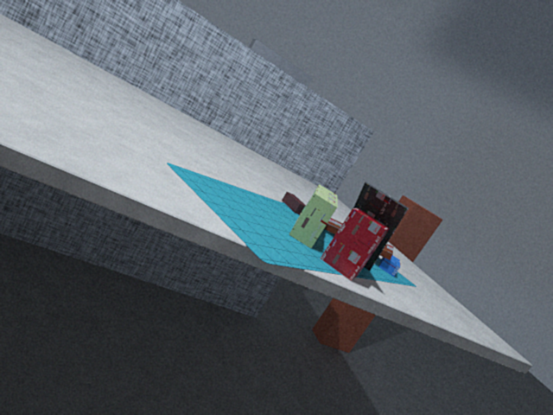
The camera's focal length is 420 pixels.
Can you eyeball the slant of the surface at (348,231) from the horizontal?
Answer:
90°
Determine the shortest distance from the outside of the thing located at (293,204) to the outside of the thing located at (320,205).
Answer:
35 millimetres
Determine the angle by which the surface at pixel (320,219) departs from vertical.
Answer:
0°
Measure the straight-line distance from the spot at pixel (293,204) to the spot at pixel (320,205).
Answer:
274 millimetres
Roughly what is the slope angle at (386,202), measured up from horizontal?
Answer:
48°
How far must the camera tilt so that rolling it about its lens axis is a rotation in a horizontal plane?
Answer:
79°
